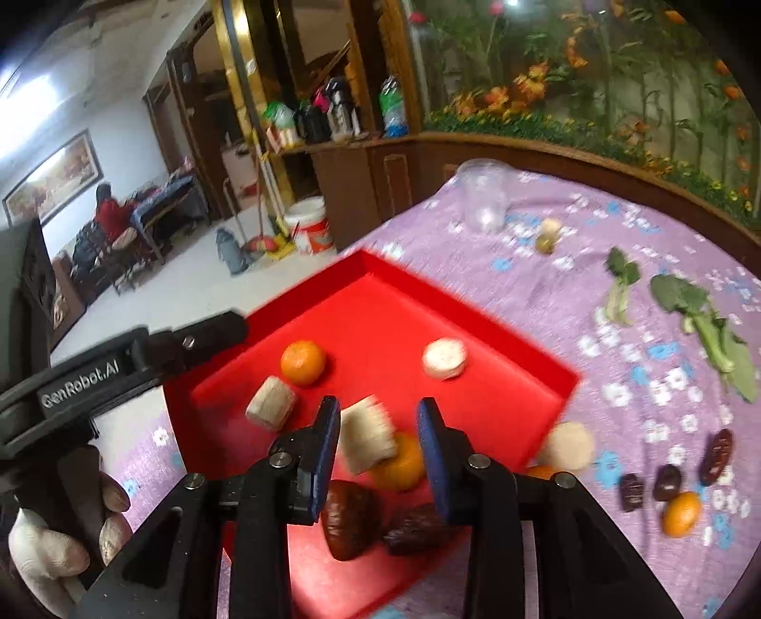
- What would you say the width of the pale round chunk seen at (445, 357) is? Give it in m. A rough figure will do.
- 0.03 m
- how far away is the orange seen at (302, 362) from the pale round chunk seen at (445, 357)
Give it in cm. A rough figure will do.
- 10 cm
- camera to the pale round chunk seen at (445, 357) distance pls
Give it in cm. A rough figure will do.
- 20 cm
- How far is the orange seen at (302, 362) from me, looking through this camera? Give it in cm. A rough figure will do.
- 20 cm
